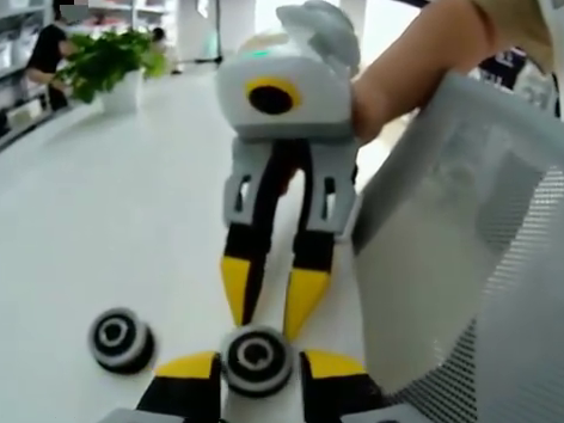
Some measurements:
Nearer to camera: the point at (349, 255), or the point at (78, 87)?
point at (349, 255)
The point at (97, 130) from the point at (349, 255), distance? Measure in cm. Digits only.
65.3
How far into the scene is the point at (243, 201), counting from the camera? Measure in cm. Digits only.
16.7
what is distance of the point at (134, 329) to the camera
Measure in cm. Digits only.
12.2
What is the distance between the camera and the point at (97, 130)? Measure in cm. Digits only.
50.5
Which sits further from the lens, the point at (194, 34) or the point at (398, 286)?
point at (194, 34)
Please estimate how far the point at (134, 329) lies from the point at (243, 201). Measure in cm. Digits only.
10.8
